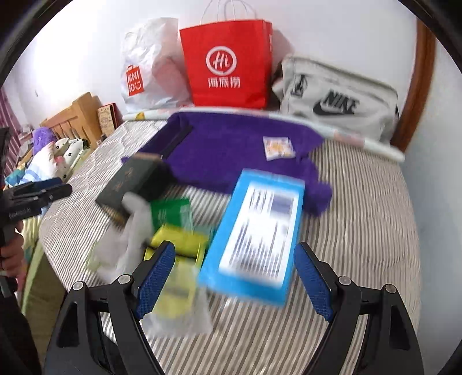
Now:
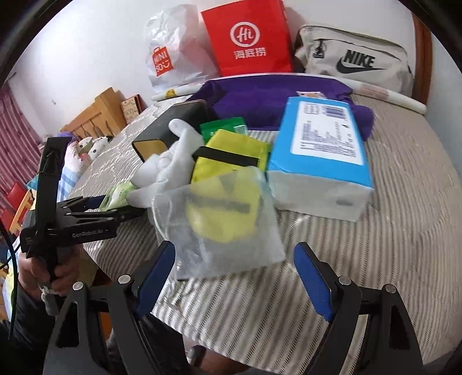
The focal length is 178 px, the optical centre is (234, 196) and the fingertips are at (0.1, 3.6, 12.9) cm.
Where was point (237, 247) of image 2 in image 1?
[178, 321]
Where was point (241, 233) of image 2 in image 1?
[180, 312]
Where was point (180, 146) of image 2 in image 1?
[132, 234]
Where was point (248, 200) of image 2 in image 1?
[186, 290]
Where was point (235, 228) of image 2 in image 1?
[176, 308]
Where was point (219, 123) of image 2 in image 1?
[168, 203]
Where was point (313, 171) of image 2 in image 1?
[232, 290]
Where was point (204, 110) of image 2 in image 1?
[160, 170]
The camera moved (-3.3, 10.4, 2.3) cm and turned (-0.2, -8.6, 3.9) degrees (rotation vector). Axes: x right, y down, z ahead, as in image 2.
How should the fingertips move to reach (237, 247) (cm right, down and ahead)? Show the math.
In image 1: (178, 321)
Lens distortion: too large to triangulate
Depth by eye ≈ 14.8 cm
Right of the camera ≈ 0.2 cm
Down from the camera ≈ 4.4 cm
From the fingertips = (right, down, depth) - fingertips = (0.2, 4.4, 14.8) - (0.1, 3.6, 12.9) = (0.1, 0.8, 1.9) cm
Between the fingers? no
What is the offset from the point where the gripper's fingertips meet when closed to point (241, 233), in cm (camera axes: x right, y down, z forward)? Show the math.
In image 1: (180, 312)
Lens distortion: too large to triangulate
Depth by eye ≈ 15.0 cm
Right of the camera = (x - centre x) * depth / focal length = (241 - 234) * 15.0 / 178 = 0.6 cm
Down from the camera = (y - centre y) * depth / focal length = (233 - 196) * 15.0 / 178 = 3.1 cm
From the fingertips = (right, down, depth) - fingertips = (0.6, 3.1, 15.0) - (0.1, 3.6, 12.9) = (0.5, -0.5, 2.1) cm
Between the fingers? no
